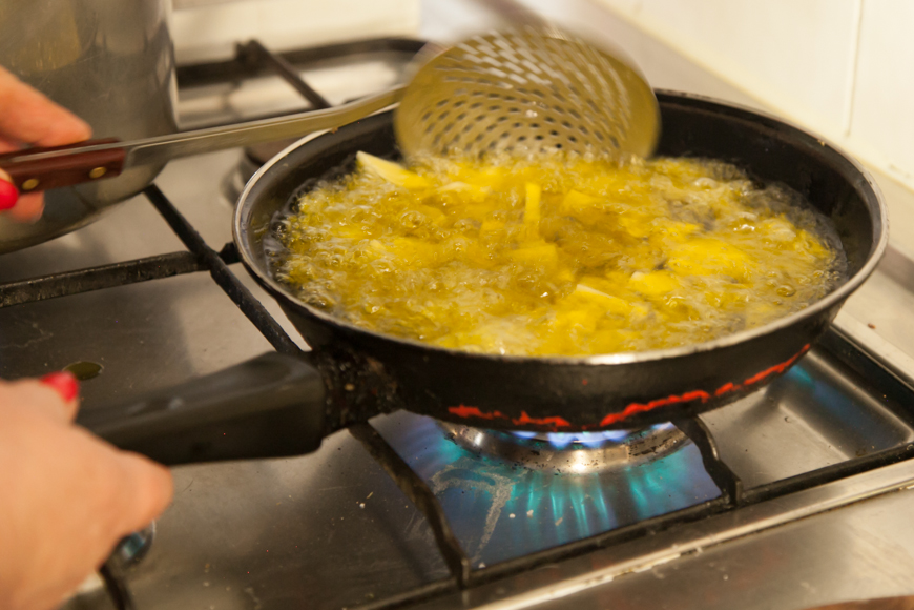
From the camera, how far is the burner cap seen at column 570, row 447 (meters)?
0.599
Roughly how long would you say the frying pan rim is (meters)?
0.248
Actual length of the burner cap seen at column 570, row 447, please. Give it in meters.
0.102
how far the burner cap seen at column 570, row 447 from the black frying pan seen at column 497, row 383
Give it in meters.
0.100
